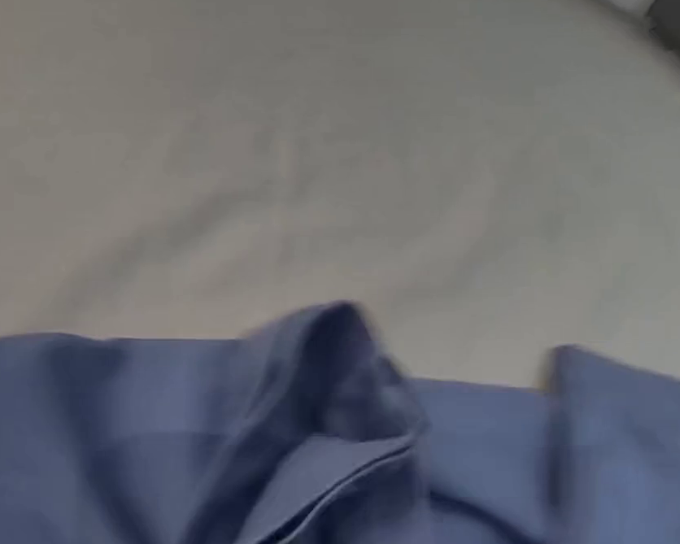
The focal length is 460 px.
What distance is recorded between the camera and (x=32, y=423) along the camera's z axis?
12.2 cm

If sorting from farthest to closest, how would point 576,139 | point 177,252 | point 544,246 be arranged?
point 576,139, point 544,246, point 177,252

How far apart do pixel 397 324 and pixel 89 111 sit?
0.201m

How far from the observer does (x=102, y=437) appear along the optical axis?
0.126m

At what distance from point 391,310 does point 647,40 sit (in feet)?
3.934

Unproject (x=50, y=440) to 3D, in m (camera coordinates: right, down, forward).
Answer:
(-0.092, 0.047, 0.121)

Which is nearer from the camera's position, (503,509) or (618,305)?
(503,509)

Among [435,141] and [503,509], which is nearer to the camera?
[503,509]

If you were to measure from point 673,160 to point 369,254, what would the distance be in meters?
0.414

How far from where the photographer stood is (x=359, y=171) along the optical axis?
236mm

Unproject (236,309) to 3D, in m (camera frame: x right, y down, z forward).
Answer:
(-0.039, 0.013, 0.170)

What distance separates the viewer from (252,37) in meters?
0.310

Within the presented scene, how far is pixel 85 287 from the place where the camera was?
0.161 m

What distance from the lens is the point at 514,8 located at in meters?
0.567

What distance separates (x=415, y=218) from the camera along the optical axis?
224mm

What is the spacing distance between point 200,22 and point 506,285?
288 millimetres

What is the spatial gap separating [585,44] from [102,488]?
0.743 metres

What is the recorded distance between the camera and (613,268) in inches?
9.80

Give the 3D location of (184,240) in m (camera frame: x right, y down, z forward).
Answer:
(-0.063, -0.015, 0.184)

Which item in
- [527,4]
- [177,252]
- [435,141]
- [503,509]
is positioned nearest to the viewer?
[503,509]

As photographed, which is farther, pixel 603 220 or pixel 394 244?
pixel 603 220

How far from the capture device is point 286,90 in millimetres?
270

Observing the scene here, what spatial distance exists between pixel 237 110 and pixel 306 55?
89mm
